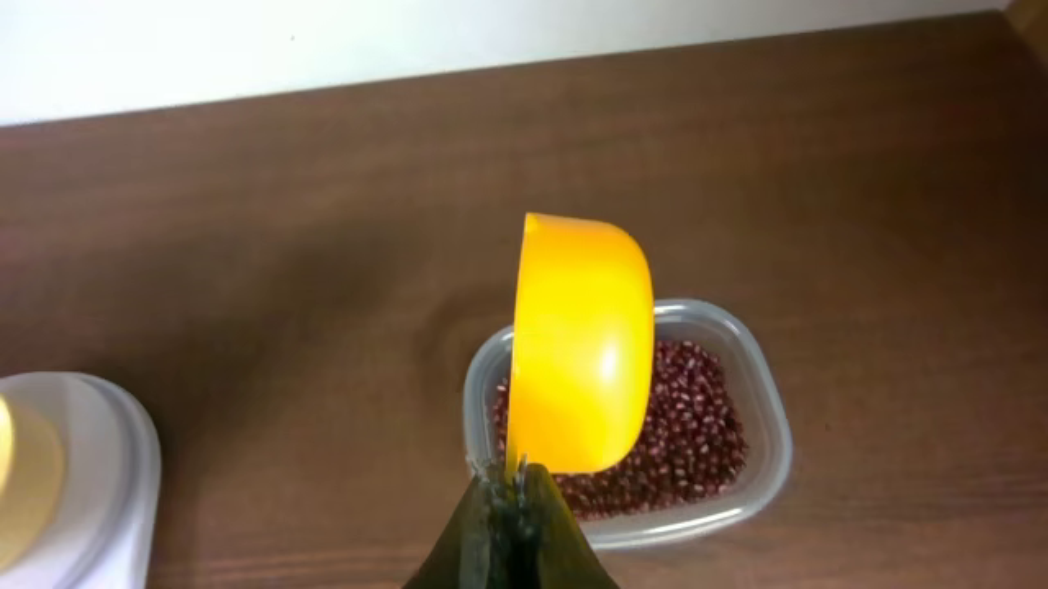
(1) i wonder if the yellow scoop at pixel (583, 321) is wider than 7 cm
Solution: No.
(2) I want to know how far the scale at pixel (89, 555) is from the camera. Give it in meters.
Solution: Approximately 0.285 m.
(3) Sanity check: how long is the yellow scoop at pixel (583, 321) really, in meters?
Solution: Roughly 0.058 m at its longest.
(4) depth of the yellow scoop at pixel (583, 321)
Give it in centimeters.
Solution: It's about 11.1 cm away.
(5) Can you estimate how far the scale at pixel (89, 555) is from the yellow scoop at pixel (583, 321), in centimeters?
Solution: They're about 33.1 cm apart.
